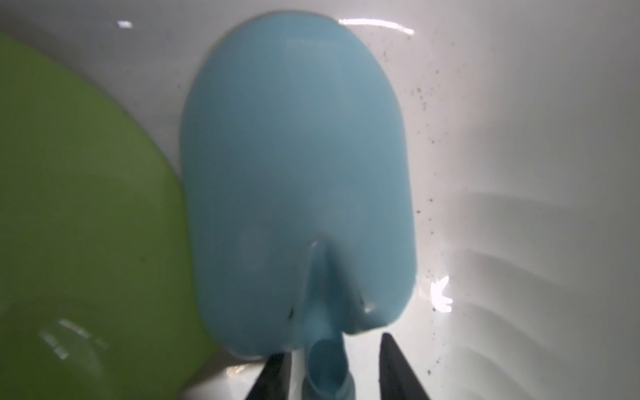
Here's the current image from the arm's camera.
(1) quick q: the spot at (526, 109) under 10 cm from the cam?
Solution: yep
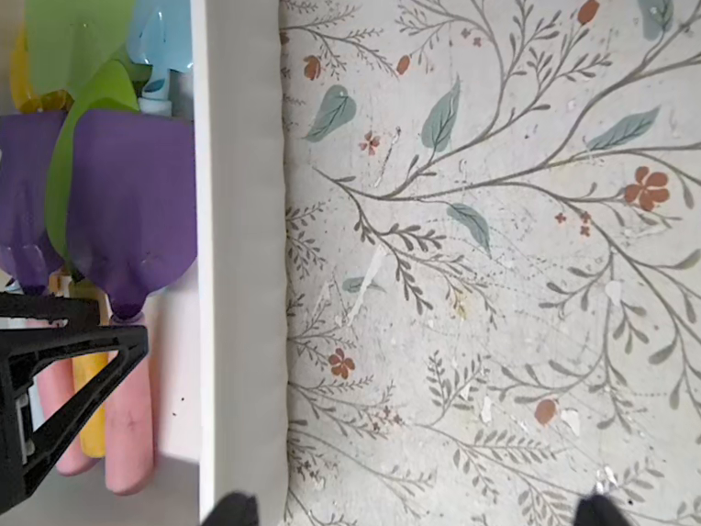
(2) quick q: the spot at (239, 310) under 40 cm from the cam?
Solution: yep
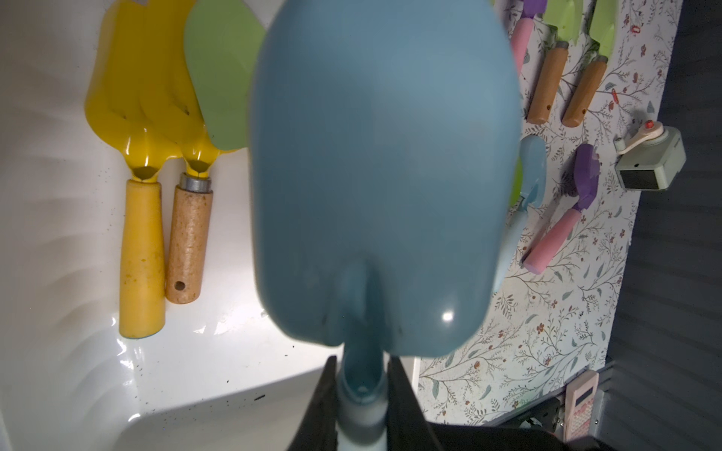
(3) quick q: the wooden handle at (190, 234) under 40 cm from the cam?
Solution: yep
